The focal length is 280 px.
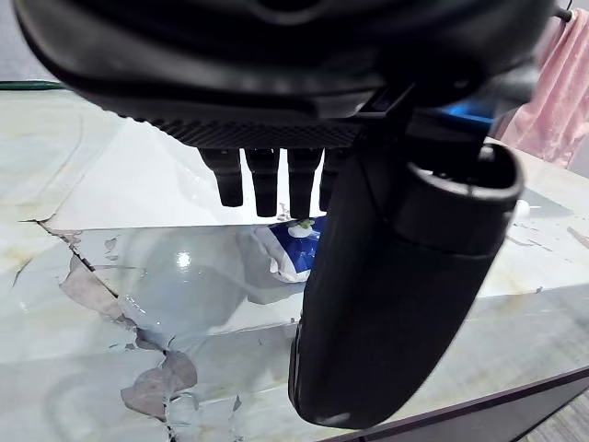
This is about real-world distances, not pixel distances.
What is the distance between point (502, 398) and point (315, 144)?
1.089ft

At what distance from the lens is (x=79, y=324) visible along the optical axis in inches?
4.67

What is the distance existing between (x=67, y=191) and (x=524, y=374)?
409 millimetres

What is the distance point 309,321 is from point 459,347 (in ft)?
0.58

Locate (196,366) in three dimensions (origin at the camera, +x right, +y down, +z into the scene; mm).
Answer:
(-54, 64, 133)

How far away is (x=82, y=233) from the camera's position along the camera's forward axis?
0.522ft

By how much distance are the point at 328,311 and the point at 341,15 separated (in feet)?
0.17

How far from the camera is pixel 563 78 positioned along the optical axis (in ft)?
2.12

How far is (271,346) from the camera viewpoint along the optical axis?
0.14 meters

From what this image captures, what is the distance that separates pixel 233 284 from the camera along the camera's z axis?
0.474ft

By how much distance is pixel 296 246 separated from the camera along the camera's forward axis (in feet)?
0.46

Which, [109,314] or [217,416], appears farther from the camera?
[217,416]

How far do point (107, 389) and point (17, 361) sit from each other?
3.6cm

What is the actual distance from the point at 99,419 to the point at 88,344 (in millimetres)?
48

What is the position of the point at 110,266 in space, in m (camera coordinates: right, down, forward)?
(-0.101, 0.017, 0.141)

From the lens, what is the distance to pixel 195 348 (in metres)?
0.13

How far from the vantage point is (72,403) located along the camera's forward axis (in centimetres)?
12.4

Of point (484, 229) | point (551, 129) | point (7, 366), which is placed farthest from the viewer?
point (551, 129)

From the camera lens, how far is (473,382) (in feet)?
0.78

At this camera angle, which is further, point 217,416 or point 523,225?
point 523,225

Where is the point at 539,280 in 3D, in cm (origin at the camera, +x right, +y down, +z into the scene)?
(15.6, 3.3, 19.1)

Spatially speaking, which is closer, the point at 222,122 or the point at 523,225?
the point at 222,122

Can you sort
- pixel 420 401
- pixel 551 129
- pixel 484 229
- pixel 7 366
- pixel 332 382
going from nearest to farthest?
pixel 484 229
pixel 332 382
pixel 7 366
pixel 420 401
pixel 551 129
